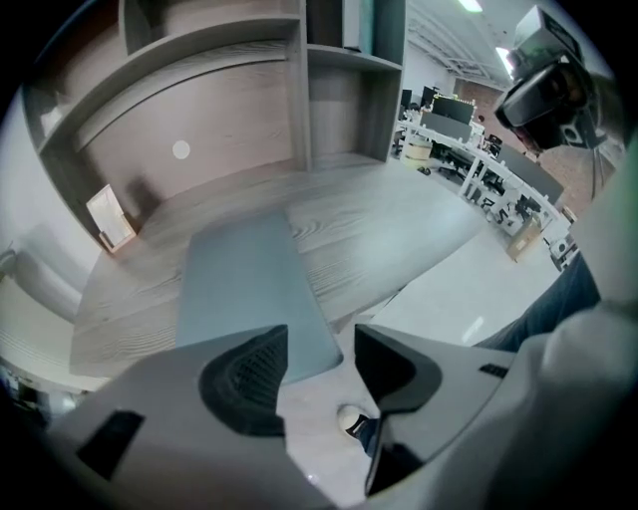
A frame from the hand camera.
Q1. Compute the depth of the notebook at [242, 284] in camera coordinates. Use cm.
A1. 15.5

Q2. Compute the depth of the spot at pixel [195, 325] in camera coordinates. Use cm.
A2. 12.3

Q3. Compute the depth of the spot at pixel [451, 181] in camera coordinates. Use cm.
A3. 214.1

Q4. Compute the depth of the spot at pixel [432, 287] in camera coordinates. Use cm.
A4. 92.6

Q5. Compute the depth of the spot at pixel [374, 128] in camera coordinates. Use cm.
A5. 37.6

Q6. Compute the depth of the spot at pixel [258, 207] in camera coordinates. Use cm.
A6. 25.3

